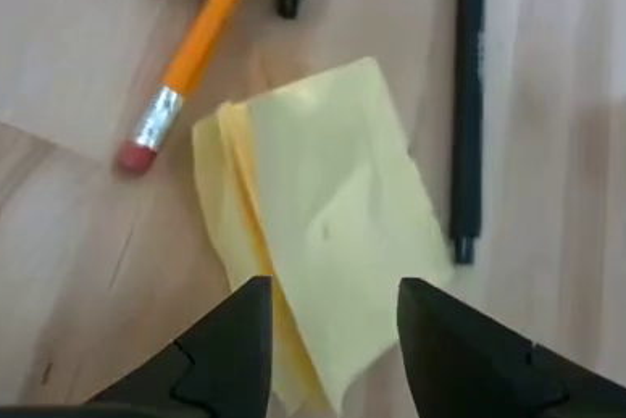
Prompt: Which side of the orange wooden pencil near x=136, y=154 would I tap, left or right as seen in the image, to move it closer to the pen near x=467, y=155?
Response: left

Prompt: If a portrait-mode effect kept the foreground crisp and blurred the background, which of the orange wooden pencil near x=136, y=154 or the pen near x=467, y=155 would end up blurrier?
Response: the pen

Prompt: Rotate the picture so its left edge becomes the top. Is the orange wooden pencil near x=136, y=154 now below or above the pen near x=467, y=155?
Response: above

